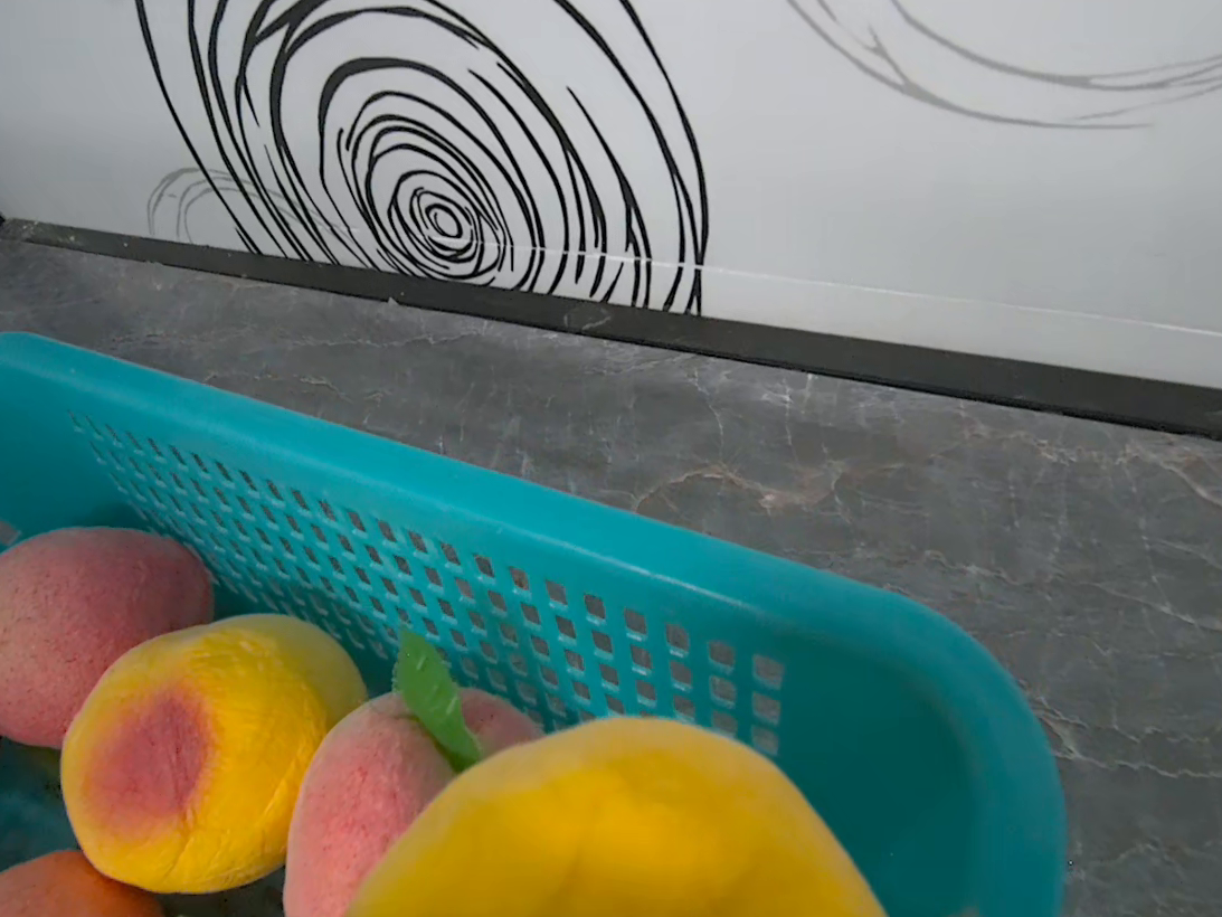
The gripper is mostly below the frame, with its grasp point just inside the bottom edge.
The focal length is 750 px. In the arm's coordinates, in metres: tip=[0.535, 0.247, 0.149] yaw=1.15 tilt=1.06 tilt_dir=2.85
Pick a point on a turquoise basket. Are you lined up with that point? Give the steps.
Turquoise basket: at (585, 610)
Going straight down, the gripper lands at: (630, 883)
Offset right in the image ≈ -0.025 m
Offset up in the image ≈ 0.061 m
Image right, in the arm's axes = (cos(yaw), sin(yaw)) = (cos(1.15), sin(1.15)) = (0.408, 0.913)
Image up, in the arm's axes = (-sin(yaw), cos(yaw)) = (-0.913, 0.408)
Move = offset right × image right + offset up × image up = -0.025 × (0.408, 0.913) + 0.061 × (-0.913, 0.408) = (-0.066, 0.002) m
New position = tip + move = (0.535, 0.247) + (-0.066, 0.002) = (0.469, 0.249) m
Distance to move = √((-0.066)² + 0.002²) = 0.066 m
Lined up (within 0.02 m)? 0.066 ≥ 0.02, so no
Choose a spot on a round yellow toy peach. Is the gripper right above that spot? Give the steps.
Round yellow toy peach: at (197, 730)
Going straight down, the gripper lands at: (630, 883)
Offset right in the image ≈ -0.131 m
Offset up in the image ≈ 0.040 m
Image right, in the arm's axes = (cos(yaw), sin(yaw)) = (cos(1.15), sin(1.15)) = (0.408, 0.913)
Image up, in the arm's axes = (-sin(yaw), cos(yaw)) = (-0.913, 0.408)
Move = offset right × image right + offset up × image up = -0.131 × (0.408, 0.913) + 0.040 × (-0.913, 0.408) = (-0.090, -0.103) m
New position = tip + move = (0.535, 0.247) + (-0.090, -0.103) = (0.445, 0.144) m
Distance to move = √((-0.090)² + (-0.103)²) = 0.137 m
Lined up (within 0.02 m)? 0.137 ≥ 0.02, so no
